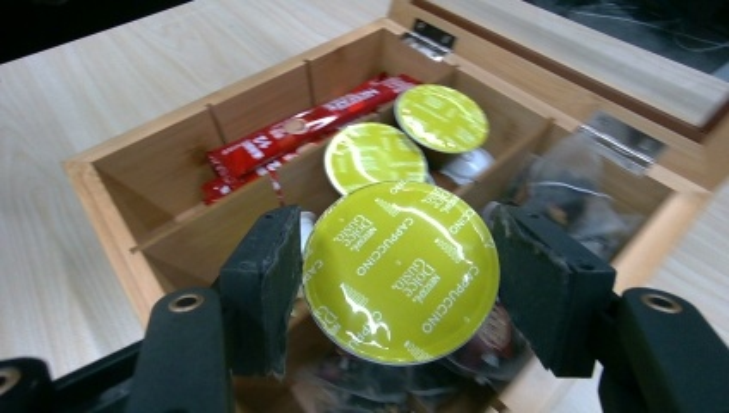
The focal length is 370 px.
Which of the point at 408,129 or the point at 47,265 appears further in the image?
the point at 47,265

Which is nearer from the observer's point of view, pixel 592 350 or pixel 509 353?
pixel 592 350

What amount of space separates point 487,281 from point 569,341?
0.021 m

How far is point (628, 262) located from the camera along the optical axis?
0.501 feet

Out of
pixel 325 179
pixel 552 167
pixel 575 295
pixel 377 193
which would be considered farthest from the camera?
pixel 325 179

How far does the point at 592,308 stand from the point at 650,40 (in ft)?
6.750

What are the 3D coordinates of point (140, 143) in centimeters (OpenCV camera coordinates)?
(-12.2, -3.5, 20.2)

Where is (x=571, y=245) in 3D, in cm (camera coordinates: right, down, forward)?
(4.2, 0.8, 7.5)

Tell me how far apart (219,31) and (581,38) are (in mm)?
397

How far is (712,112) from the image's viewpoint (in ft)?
0.563

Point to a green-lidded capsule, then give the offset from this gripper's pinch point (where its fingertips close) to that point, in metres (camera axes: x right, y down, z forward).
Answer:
(401, 272), offset (0.000, 0.007, -0.025)

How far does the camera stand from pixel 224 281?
68 mm

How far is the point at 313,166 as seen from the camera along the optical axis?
0.201m

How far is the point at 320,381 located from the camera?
17.0 cm

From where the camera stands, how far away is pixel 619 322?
63 millimetres

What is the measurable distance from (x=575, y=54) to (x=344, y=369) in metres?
0.388

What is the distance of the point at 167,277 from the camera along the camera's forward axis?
16.8 cm

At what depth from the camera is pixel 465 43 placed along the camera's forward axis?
0.243 m
